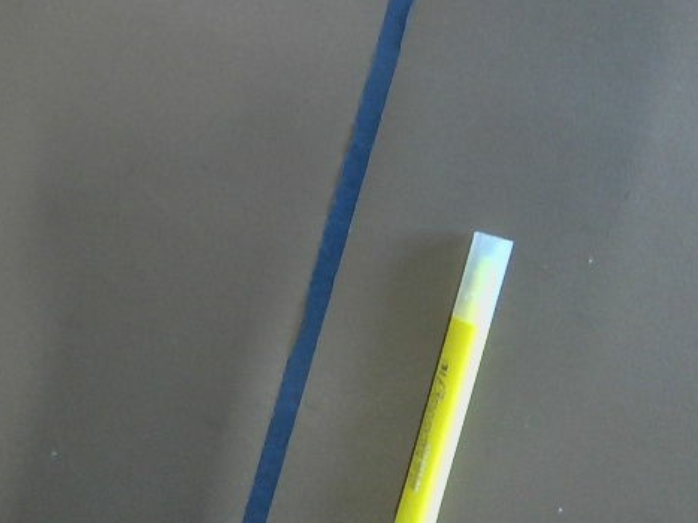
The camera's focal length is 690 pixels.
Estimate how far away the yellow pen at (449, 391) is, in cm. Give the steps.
Physical size ≈ 1.6 cm
Endpoints: (431, 387), (470, 397)
Size in pixels = √((470 − 431)² + (397 − 387)²) = 40 px
Distance = focal length × physical size / size in pixels = 690 × 1.6 / 40 = 27.6 cm
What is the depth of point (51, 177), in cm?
29.9
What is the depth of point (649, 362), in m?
0.281
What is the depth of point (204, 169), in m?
0.293
